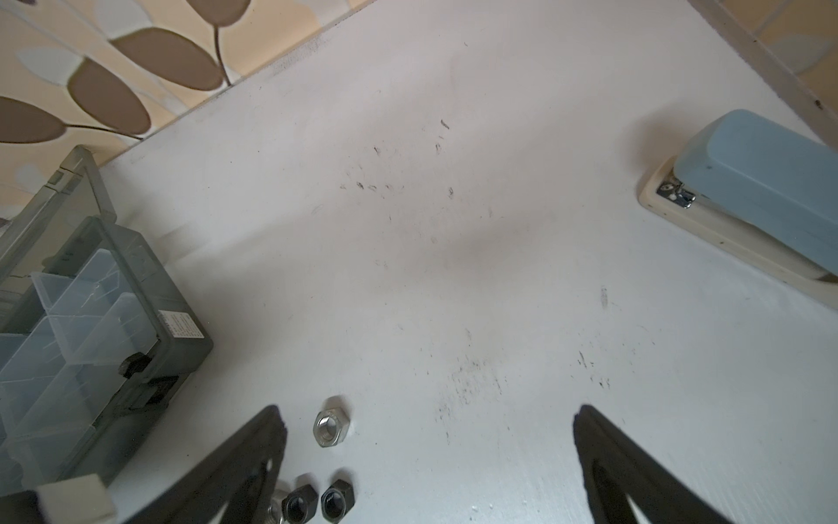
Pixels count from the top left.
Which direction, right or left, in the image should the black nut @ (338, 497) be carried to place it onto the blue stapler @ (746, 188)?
right

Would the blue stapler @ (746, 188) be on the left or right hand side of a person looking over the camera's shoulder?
right

